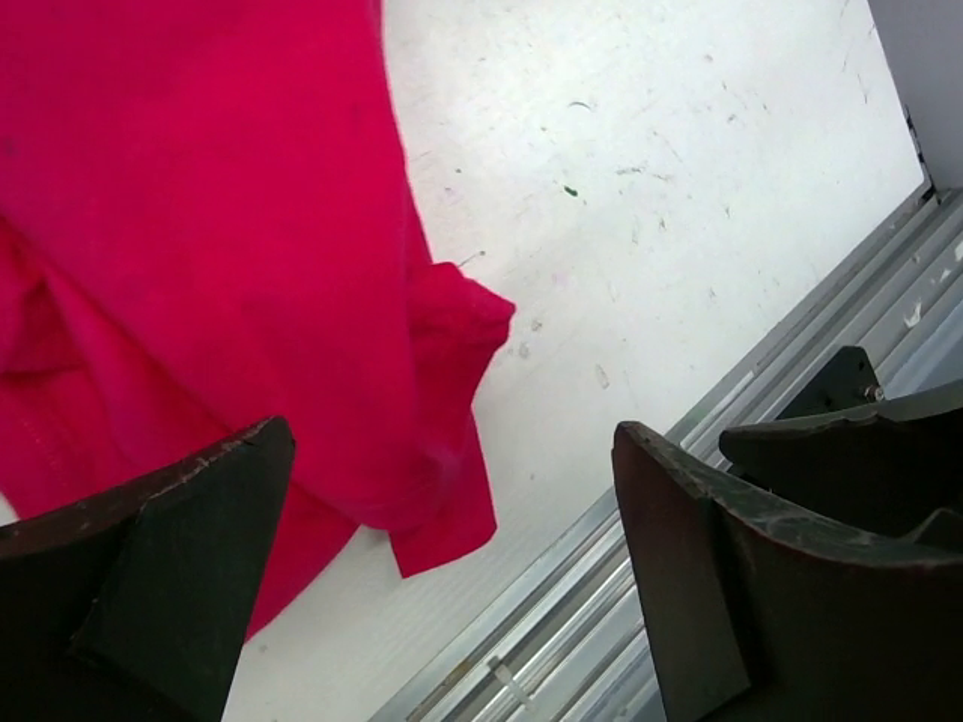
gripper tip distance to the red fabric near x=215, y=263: 0.110 m
